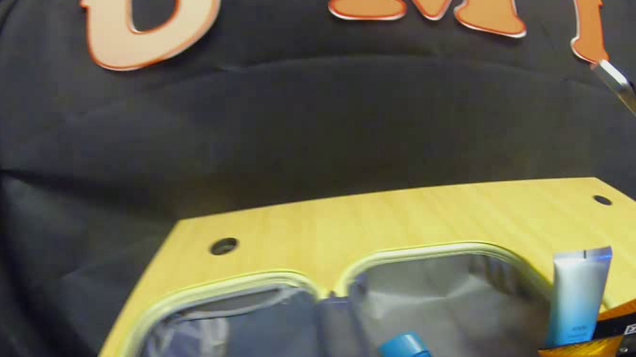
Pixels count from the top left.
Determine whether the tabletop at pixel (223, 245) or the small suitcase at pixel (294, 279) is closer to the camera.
the small suitcase
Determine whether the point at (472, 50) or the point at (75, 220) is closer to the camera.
the point at (472, 50)
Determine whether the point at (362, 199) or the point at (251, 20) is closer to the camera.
the point at (251, 20)
